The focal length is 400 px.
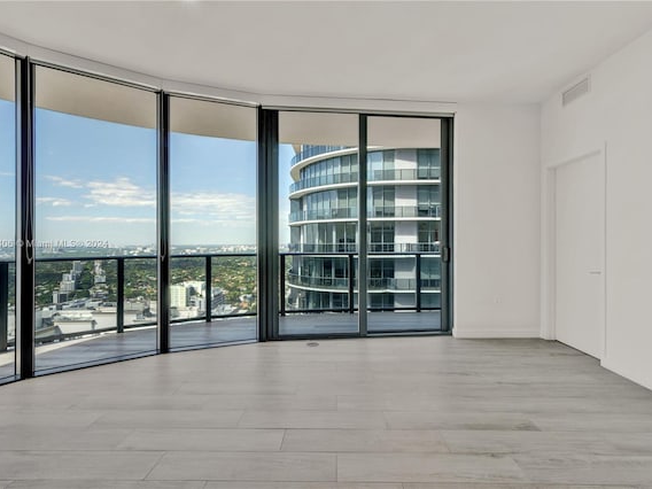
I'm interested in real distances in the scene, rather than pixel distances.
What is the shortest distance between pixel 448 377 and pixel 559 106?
3228mm

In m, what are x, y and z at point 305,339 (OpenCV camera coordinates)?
(-0.23, 1.11, 4.72)

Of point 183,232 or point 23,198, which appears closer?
point 23,198

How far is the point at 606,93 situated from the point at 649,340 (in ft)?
7.20

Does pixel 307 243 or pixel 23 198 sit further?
pixel 307 243

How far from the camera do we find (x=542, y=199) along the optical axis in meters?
4.78

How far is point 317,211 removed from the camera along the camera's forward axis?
16.3 feet

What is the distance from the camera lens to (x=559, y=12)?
2.86m

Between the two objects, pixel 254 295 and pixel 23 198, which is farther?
pixel 254 295

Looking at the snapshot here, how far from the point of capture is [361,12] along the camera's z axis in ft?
9.40

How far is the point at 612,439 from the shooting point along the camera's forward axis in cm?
230

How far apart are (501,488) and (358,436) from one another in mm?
781

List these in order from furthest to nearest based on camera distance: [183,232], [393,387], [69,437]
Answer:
[183,232]
[393,387]
[69,437]

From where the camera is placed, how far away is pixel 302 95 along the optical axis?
4.53 meters

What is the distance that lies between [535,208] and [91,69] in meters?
4.94

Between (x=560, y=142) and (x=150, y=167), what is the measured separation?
4.39 metres

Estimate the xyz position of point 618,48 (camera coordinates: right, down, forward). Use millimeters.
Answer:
(2517, -1687, 3456)

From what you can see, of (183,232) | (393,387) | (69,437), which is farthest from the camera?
(183,232)

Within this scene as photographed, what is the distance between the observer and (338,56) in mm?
3560

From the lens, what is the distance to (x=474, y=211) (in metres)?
4.82

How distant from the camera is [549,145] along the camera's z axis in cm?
465

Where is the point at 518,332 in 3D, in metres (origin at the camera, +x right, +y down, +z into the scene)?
(2.30, 1.05, 4.82)

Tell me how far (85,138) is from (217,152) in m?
1.28
